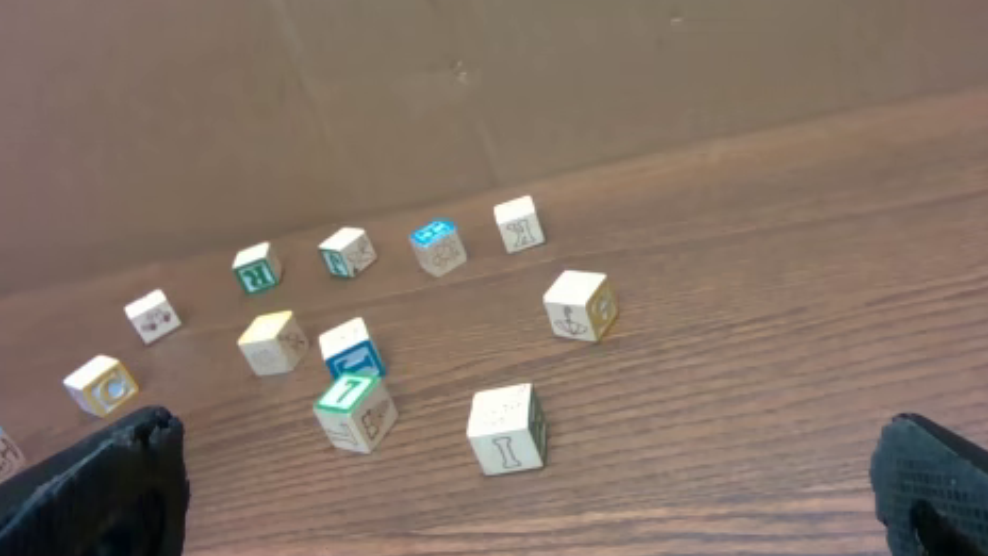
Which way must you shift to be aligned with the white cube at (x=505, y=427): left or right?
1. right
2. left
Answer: 2.
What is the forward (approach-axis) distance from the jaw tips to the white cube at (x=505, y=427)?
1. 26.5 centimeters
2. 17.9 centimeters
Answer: 2.
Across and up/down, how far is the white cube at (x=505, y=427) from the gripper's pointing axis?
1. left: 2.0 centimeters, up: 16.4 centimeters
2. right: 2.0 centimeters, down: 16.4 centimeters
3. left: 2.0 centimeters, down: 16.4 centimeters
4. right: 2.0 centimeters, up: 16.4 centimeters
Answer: 3.
